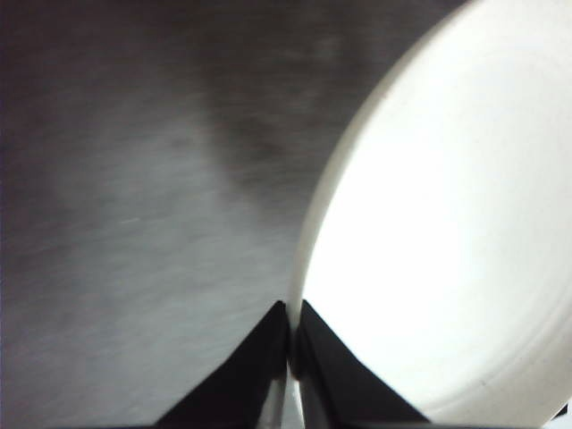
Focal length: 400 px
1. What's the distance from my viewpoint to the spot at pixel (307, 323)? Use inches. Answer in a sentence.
The spot at pixel (307, 323) sits 4.1 in from the camera.
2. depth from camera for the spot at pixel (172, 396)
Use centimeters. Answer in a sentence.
The estimated depth of the spot at pixel (172, 396) from the camera is 23.8 cm.
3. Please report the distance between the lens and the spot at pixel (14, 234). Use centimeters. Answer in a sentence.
The spot at pixel (14, 234) has a depth from the camera of 17.1 cm.
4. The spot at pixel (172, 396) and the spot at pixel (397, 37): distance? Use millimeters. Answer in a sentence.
Measured point to point, the spot at pixel (172, 396) and the spot at pixel (397, 37) are 242 mm apart.
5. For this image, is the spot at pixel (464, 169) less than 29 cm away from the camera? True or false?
True.
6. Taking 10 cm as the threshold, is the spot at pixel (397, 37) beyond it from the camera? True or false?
True.
